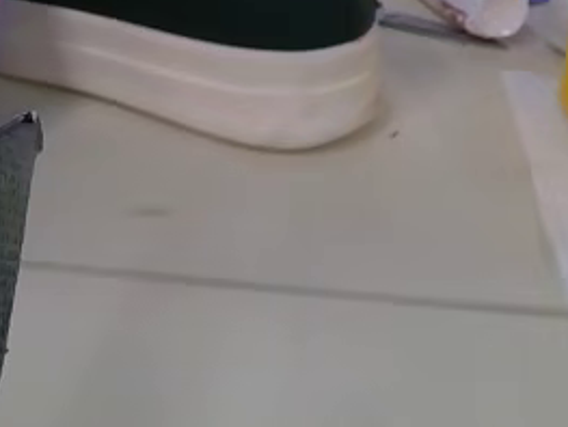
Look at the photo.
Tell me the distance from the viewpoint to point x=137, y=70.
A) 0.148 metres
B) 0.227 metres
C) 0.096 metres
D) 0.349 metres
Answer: D
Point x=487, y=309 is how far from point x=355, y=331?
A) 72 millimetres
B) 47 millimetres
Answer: B
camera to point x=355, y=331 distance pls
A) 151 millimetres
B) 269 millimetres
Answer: B
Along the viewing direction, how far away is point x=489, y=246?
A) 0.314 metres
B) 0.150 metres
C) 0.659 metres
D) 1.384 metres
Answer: A
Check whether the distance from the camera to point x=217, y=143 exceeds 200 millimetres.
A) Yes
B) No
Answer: A
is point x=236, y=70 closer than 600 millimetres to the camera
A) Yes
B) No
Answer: A
